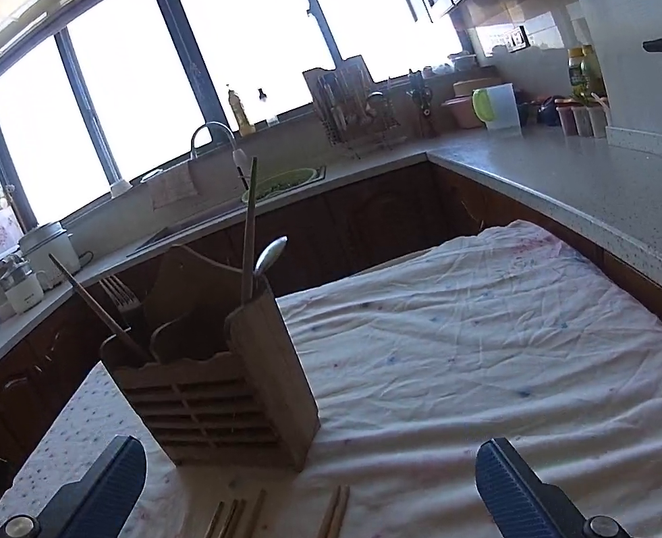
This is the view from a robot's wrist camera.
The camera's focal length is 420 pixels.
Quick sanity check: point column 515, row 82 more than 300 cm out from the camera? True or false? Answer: false
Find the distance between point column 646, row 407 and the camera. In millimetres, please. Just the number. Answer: 222
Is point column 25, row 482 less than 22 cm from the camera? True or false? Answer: false
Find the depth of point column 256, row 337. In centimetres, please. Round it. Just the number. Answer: 28
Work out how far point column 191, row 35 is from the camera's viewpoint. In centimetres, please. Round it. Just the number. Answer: 178
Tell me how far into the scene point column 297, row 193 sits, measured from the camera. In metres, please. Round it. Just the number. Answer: 1.33
